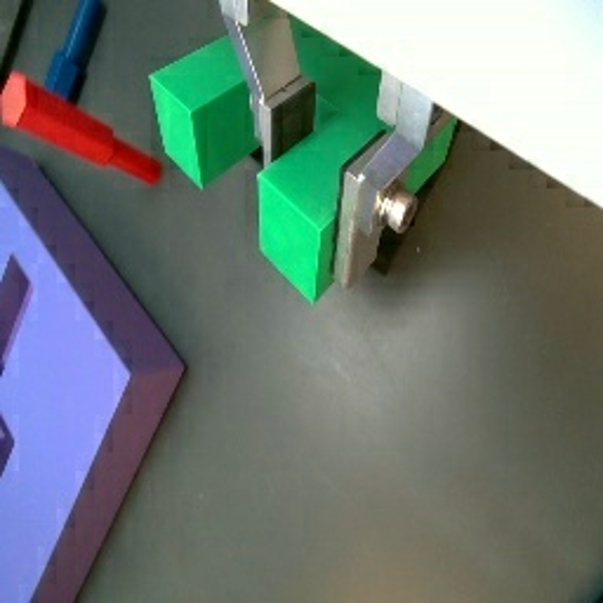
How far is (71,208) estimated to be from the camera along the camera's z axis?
1.052 ft

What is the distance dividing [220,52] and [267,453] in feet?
0.580

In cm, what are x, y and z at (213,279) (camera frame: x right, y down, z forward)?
(-5.7, -1.3, 26.1)

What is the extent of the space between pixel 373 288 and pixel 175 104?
5.04 inches

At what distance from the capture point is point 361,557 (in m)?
0.214

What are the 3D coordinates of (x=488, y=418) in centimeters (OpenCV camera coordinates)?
(10.2, 4.5, 19.1)

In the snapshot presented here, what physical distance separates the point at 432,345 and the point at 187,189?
188mm

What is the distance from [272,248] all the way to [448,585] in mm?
164

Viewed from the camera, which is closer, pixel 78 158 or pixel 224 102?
pixel 224 102

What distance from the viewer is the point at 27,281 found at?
11.22 inches

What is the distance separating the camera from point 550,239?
0.183 metres

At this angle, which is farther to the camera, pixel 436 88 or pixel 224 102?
pixel 224 102

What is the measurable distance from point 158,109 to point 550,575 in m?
0.258

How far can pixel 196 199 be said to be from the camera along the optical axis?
26.9 centimetres

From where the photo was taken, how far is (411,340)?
0.208m

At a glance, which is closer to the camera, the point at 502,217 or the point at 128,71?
the point at 502,217

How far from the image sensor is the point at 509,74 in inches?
2.41

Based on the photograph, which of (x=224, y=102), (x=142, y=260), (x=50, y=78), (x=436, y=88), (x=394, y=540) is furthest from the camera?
(x=50, y=78)

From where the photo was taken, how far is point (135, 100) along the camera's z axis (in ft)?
0.970

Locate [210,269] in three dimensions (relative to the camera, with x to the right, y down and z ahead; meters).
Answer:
(-0.059, -0.018, 0.262)

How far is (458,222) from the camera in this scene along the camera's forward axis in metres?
0.200

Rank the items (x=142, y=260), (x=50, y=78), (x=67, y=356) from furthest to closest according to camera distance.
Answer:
(x=50, y=78) > (x=142, y=260) > (x=67, y=356)

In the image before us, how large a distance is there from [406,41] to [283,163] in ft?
0.273
